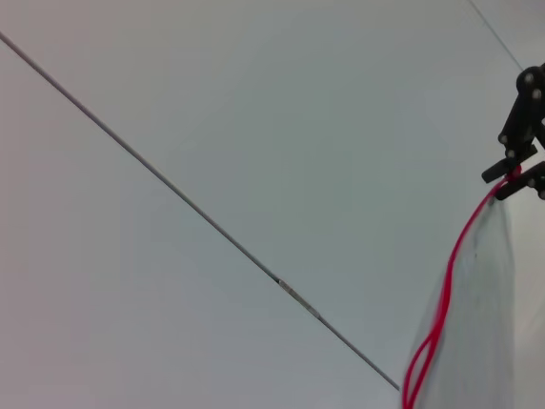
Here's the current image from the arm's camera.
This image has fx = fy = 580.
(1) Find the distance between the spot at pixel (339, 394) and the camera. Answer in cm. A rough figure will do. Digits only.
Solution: 46
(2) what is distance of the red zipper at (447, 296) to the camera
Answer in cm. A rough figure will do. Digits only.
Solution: 53
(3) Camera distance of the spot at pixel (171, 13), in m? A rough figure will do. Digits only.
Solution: 0.42
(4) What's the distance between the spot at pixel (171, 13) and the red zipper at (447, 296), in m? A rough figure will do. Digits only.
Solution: 0.34
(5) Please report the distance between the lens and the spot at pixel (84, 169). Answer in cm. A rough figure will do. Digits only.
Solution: 37
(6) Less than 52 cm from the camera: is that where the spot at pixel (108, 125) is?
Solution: Yes.
